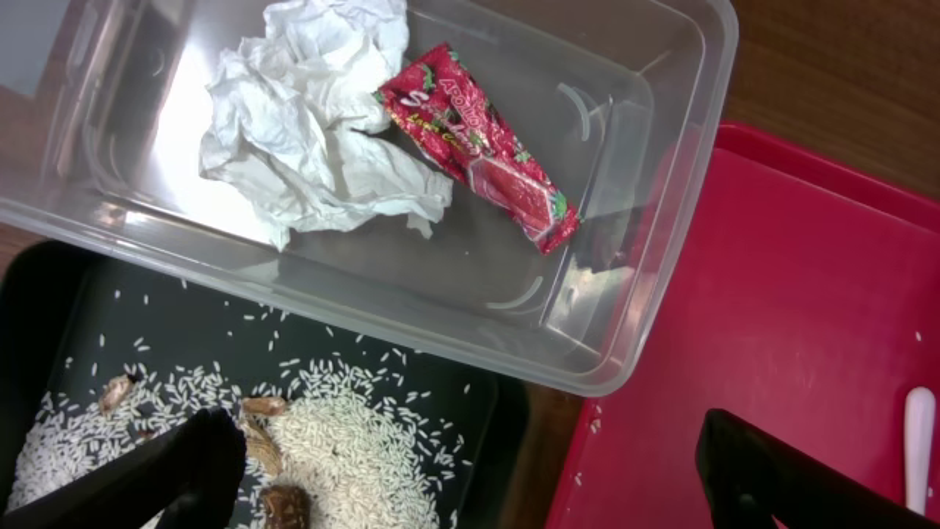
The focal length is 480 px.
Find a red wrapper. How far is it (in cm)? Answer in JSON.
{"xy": [485, 143], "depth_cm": 27.6}
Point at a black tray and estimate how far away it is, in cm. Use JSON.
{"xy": [44, 315], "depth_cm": 25.2}
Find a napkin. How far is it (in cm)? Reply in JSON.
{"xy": [316, 124], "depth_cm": 23.9}
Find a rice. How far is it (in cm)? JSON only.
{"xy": [367, 441], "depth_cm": 28.5}
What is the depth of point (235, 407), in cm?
27.4
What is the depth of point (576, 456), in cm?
30.5
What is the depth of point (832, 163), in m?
0.31
